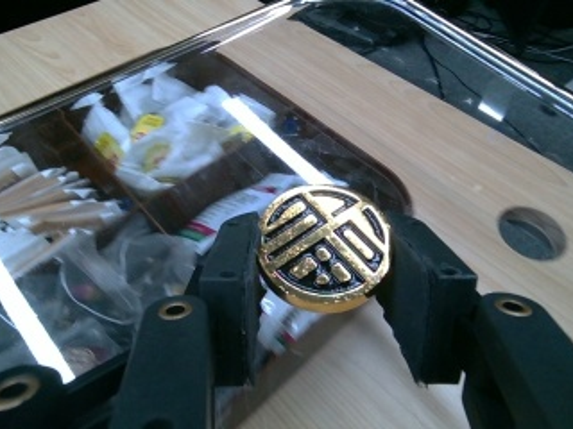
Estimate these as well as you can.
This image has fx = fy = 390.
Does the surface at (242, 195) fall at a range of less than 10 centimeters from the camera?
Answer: nope
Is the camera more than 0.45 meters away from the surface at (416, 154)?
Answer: nope
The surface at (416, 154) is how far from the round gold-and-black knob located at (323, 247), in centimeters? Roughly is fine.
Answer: 28
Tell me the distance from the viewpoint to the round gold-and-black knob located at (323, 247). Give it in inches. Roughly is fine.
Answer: 4
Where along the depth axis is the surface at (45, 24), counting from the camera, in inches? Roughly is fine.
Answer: 18
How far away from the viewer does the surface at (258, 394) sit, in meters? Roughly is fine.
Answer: 0.20
